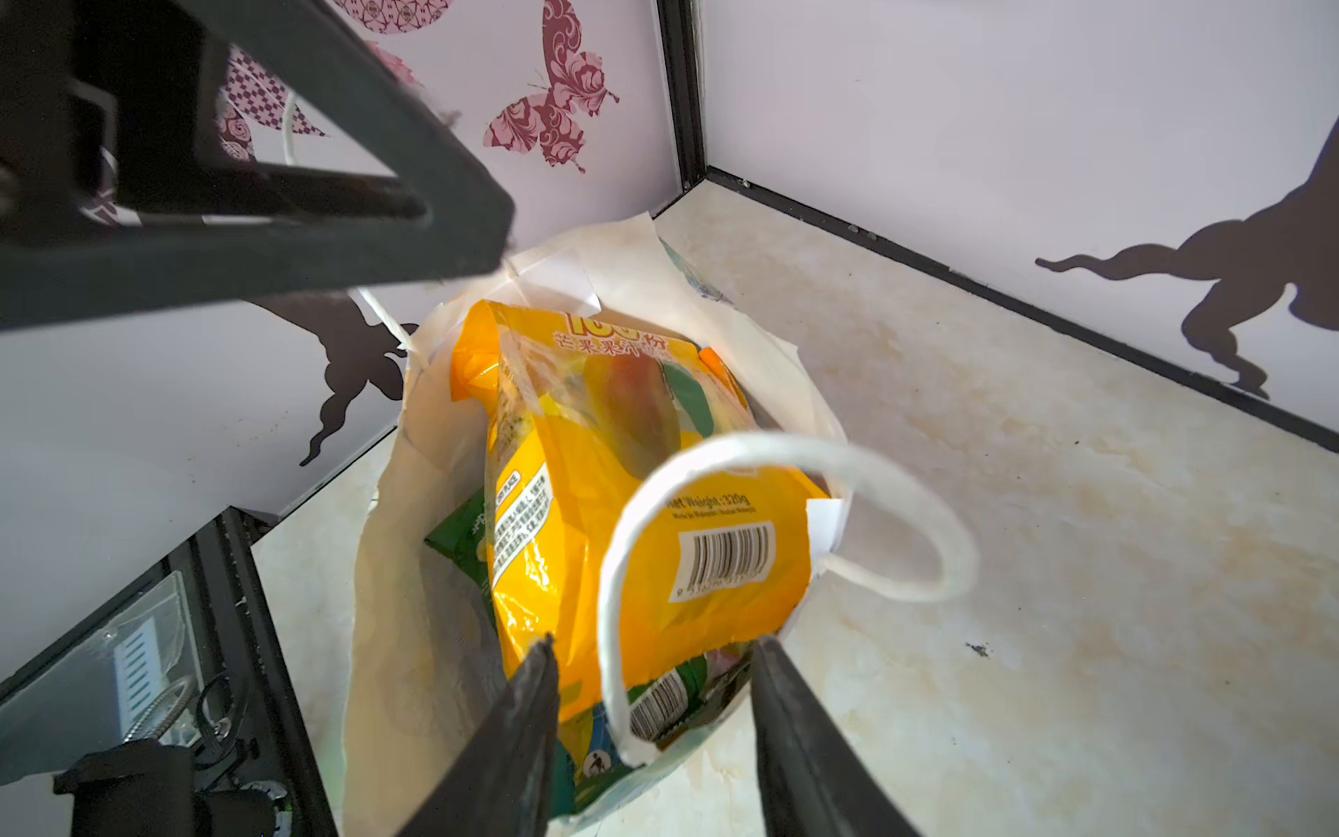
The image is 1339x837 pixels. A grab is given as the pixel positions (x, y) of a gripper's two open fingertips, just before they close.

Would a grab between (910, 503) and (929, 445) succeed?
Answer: No

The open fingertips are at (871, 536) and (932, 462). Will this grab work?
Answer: Yes

